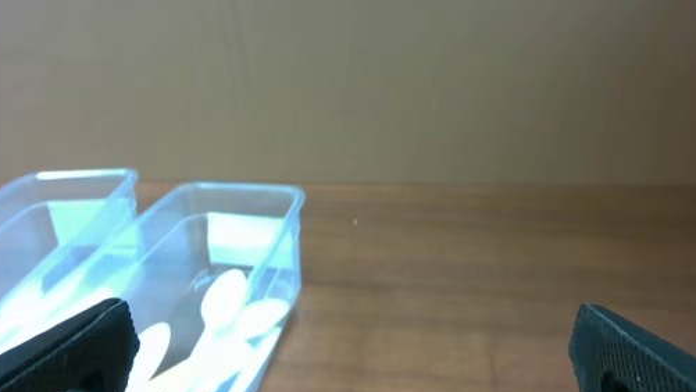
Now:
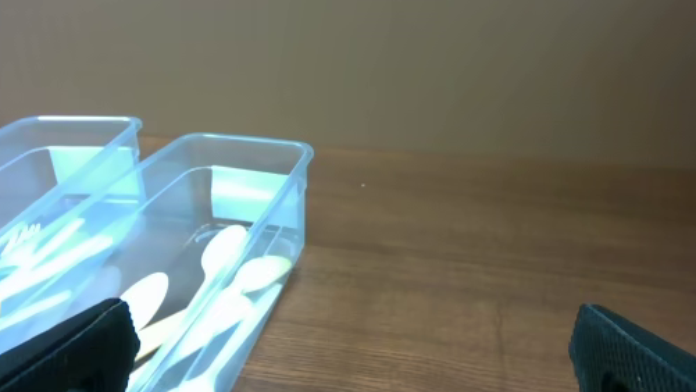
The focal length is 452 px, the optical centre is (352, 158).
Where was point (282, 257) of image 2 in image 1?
[281, 300]
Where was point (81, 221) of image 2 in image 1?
[83, 274]
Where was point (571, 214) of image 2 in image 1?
[559, 240]
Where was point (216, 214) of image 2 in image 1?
[213, 260]
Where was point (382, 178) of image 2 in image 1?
[375, 213]
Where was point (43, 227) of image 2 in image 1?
[47, 282]
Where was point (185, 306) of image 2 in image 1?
[188, 355]
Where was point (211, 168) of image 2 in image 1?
[207, 215]
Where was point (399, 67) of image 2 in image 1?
[385, 105]
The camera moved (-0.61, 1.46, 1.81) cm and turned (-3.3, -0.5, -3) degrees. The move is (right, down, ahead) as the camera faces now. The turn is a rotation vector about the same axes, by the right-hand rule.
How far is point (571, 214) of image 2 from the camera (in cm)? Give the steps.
In image 1: (559, 240)
Lens distortion: small
Without the rotation = (559, 240) rotated by (3.3, 0.5, 3) degrees = (558, 224)
Parallax in x = 558 - 571 = -13 px
Pixels from centre = 558 - 352 = 206 px
Depth = (focal length · move right - pixels from centre · move ahead) / parallax = (452 · (-0.61) - 206 · 1.81) / (-13) = (-275.72 - 372.86) / (-13) = -648.58 / (-13) = 49.9 cm
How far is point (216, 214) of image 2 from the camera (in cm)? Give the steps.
In image 1: (213, 260)
Lens distortion: small
Without the rotation = (213, 260) rotated by (3.3, 0.5, 3) degrees = (214, 226)
Parallax in y = 226 - 214 = 12 px
Pixels from centre = 226 - 158 = 68 px
Depth = (focal length · move down - pixels from centre · move ahead) / parallax = (452 · 1.46 - 68 · 1.81) / 12 = (659.92 - 123.08) / 12 = 536.84 / 12 = 44.7 cm
